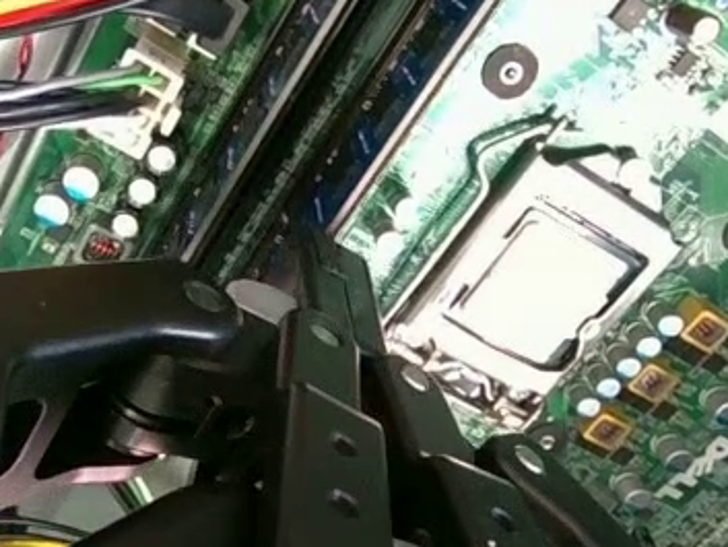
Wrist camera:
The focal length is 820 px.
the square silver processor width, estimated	55 mm
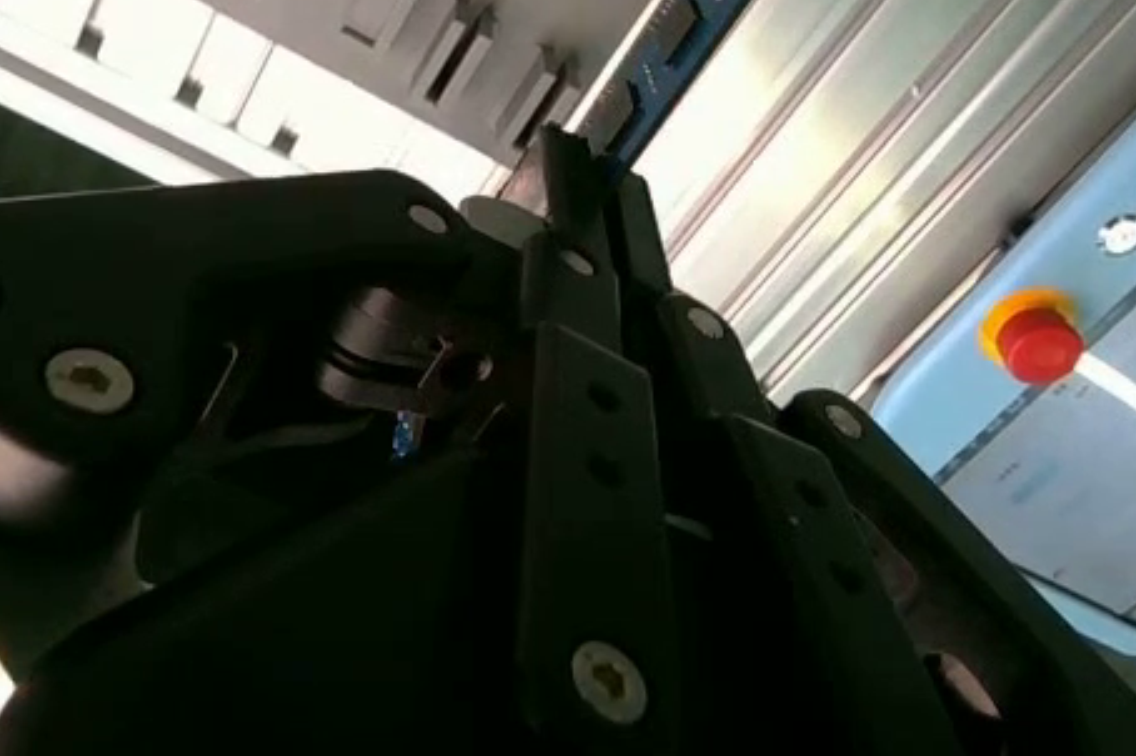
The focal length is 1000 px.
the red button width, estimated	30 mm
